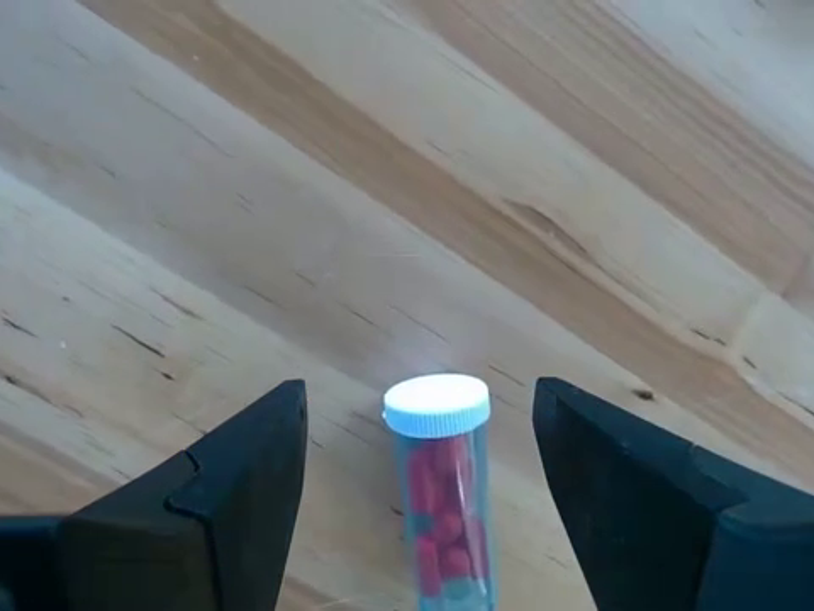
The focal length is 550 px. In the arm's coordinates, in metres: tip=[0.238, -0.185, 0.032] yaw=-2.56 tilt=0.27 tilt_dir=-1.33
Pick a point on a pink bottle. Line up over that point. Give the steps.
Pink bottle: at (436, 493)
Spot straight below the gripper: (400, 355)
Error right in the image ≈ 0.004 m
Error up in the image ≈ -0.027 m
Image right, in the arm's axes = (cos(yaw), sin(yaw)) = (cos(-2.56), sin(-2.56)) = (-0.836, -0.549)
Image up, in the arm's axes = (-sin(yaw), cos(yaw)) = (0.549, -0.836)
Move = error right × image right + error up × image up = 0.004 × (-0.836, -0.549) + (-0.027) × (0.549, -0.836) = (-0.018, 0.020) m
New position = tip + move = (0.238, -0.185) + (-0.018, 0.020) = (0.220, -0.165) m
Length of the move = √((-0.018)² + 0.020²) = 0.027 m
Lined up to begin with (within 0.02 m)? 0.027 ≥ 0.02, so no
